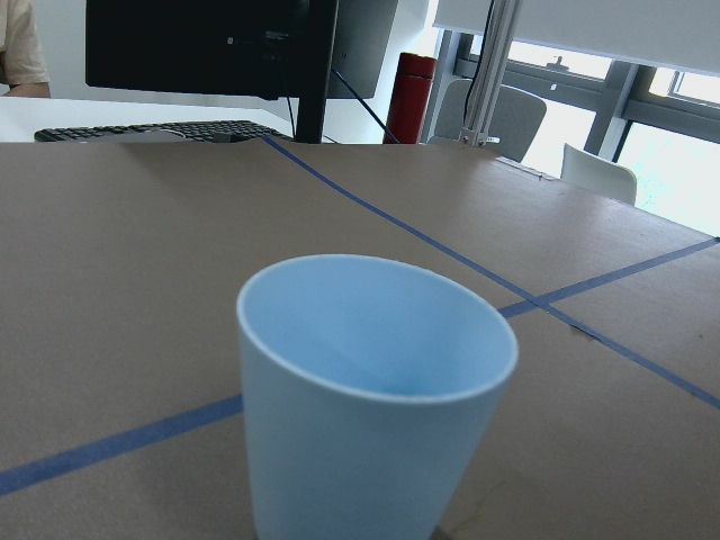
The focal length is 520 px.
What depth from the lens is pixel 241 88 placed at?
734mm

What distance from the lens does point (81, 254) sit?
314mm

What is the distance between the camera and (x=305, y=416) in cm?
11.7

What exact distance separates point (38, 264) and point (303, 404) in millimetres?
249

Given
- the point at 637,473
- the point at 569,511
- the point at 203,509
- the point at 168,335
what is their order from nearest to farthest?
1. the point at 203,509
2. the point at 569,511
3. the point at 637,473
4. the point at 168,335

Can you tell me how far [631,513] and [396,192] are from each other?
0.398m

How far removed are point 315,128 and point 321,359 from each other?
1.985ft

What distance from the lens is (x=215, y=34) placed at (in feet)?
2.185

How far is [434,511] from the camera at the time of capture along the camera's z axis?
0.143 metres

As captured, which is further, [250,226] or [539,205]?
[539,205]

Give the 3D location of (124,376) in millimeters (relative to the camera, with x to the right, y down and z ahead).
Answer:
(-102, 47, 225)

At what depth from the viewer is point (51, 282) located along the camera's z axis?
28.0 cm

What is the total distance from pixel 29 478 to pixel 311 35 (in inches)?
25.47

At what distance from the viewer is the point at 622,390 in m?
0.287

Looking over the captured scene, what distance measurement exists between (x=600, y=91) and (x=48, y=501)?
2.272 metres

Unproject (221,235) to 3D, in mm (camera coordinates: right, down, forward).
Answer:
(-101, -23, 376)

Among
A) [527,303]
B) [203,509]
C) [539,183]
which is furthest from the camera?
[539,183]

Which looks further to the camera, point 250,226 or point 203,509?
point 250,226

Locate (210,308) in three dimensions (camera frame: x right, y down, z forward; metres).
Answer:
(-0.082, 0.022, 0.286)

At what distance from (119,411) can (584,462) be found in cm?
19.8

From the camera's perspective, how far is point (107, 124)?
93.9cm

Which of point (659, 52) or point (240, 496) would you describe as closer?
point (240, 496)

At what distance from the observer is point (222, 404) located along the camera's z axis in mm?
221
